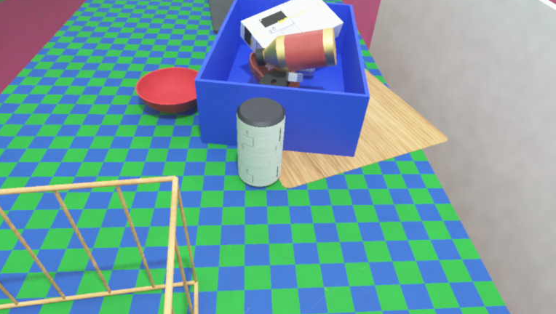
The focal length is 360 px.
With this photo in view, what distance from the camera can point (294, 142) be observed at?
598mm

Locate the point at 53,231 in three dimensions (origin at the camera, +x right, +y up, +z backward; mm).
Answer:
(-291, -97, -471)

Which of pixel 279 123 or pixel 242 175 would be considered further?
pixel 242 175

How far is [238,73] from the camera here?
2.576 feet

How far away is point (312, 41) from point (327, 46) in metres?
0.025

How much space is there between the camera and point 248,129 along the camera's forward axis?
47.2cm

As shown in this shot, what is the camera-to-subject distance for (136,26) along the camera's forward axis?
3.091 ft

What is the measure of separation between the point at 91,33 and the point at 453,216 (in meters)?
0.900

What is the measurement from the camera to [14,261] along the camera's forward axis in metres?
0.437

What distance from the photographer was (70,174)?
0.546 m

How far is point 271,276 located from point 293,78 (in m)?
0.328

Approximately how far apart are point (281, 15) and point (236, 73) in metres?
0.160

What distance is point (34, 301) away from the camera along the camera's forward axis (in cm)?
39.8

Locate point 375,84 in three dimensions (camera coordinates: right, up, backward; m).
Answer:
(0.215, 0.159, -0.789)

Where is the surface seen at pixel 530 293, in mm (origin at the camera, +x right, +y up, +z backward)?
(542, -292, -764)

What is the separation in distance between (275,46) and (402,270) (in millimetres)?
393

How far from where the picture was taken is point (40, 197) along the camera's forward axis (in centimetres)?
51.1

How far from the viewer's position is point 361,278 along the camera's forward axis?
44.4 centimetres

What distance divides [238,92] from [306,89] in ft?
0.336
